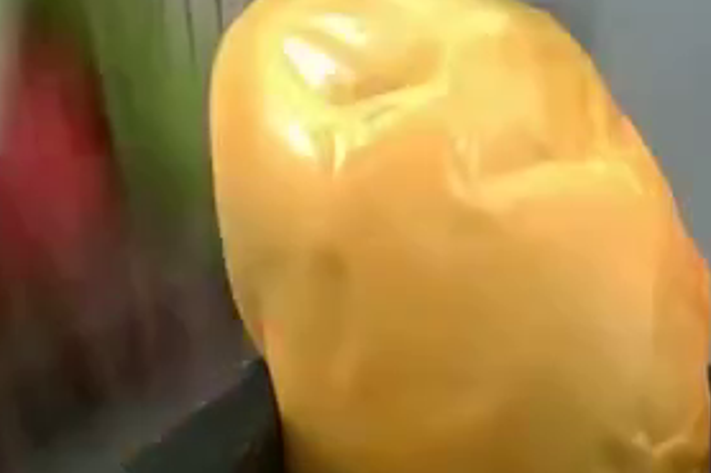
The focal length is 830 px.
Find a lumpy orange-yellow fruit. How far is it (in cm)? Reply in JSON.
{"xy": [471, 287], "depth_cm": 7.7}
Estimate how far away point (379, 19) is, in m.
0.09
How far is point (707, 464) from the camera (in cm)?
8.8
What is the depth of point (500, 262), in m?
0.08
